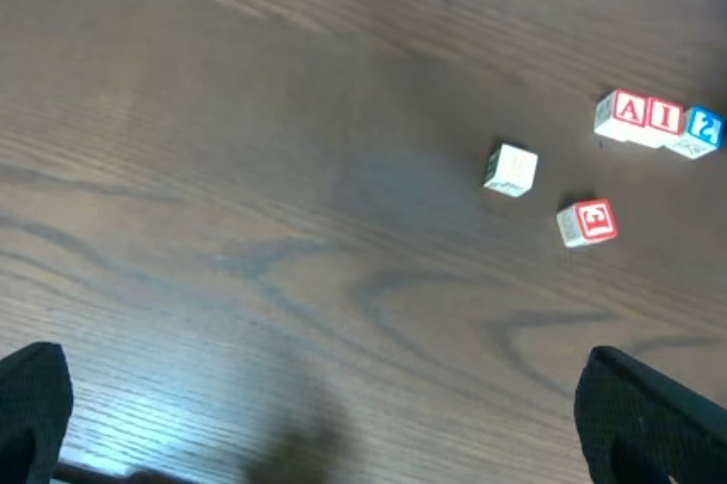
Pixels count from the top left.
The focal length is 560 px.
1. Mirror this picture across its vertical midline: is the red-and-white block at 639,118 now right or left of centre?
A. left
B. right
A.
2. Suppose you tipped the photo onto its side so its top edge faced right. Which of the cube at 584,220 or the red-and-white block at 639,118 would sit nearer the left edge?
A. the cube
B. the red-and-white block
A.
3. Dragging the cube at 584,220 to the left in the image: away from the centre or toward the centre?
A. away from the centre
B. toward the centre
B.
